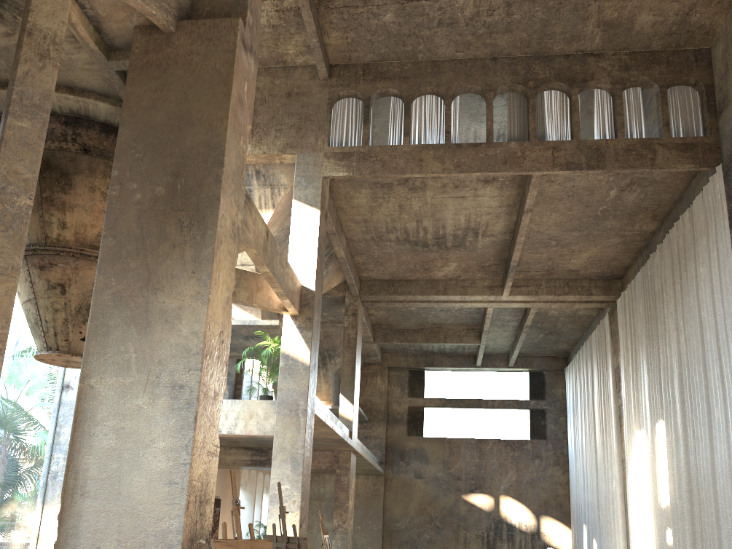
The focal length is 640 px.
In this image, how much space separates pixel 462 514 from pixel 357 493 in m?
4.63

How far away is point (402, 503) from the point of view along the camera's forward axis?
27.0 m

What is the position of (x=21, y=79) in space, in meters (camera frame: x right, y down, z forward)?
(-2.95, -1.65, 5.78)

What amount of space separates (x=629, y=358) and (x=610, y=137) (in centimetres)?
709

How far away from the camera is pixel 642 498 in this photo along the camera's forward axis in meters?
16.1

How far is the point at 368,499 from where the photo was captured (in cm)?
2688

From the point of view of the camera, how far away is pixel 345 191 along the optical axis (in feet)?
51.4

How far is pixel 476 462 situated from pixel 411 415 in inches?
140

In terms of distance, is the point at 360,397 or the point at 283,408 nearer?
the point at 283,408

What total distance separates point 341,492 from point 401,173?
32.2 feet

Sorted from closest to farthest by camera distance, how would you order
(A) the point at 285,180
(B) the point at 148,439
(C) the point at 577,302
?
(B) the point at 148,439 → (A) the point at 285,180 → (C) the point at 577,302

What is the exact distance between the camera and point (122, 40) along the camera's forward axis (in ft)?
23.1

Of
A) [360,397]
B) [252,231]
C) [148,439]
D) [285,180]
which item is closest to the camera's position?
[148,439]

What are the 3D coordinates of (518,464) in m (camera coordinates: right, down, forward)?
(6.64, 8.22, 27.02)

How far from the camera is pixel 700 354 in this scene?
13.1 metres

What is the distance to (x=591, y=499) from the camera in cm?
2174

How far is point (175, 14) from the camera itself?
6781 mm

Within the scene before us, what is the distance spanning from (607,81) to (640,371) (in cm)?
757

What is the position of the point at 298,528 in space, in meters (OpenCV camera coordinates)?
(-1.25, 4.63, 11.23)

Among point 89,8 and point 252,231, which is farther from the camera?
point 252,231

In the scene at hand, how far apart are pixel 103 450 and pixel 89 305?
3.62m

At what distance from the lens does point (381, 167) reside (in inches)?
546
